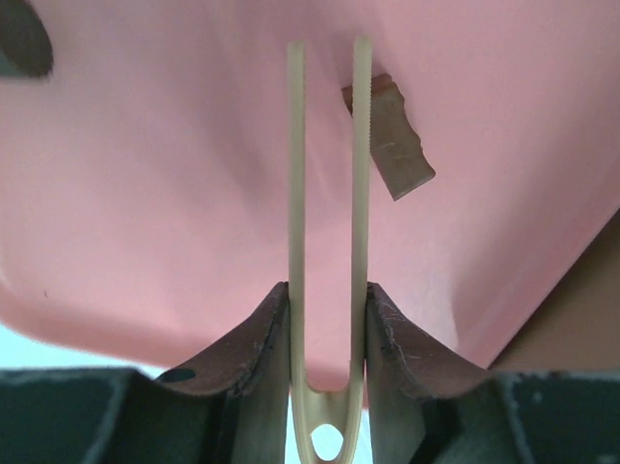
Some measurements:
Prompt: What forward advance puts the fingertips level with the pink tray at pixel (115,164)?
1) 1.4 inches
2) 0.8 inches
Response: 1) 1.4 inches

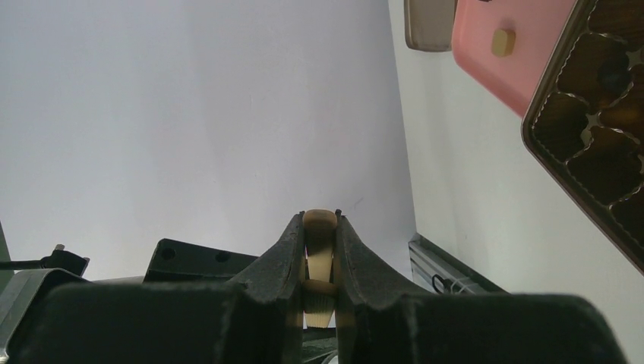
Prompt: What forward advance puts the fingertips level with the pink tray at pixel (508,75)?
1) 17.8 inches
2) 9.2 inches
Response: 2) 9.2 inches

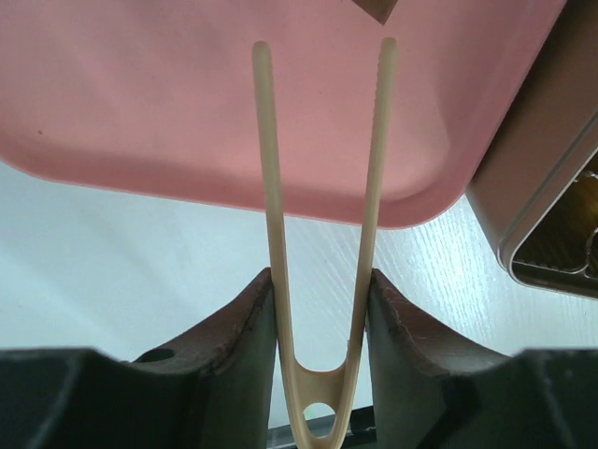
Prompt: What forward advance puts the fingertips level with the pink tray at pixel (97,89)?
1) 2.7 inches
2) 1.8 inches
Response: 1) 2.7 inches

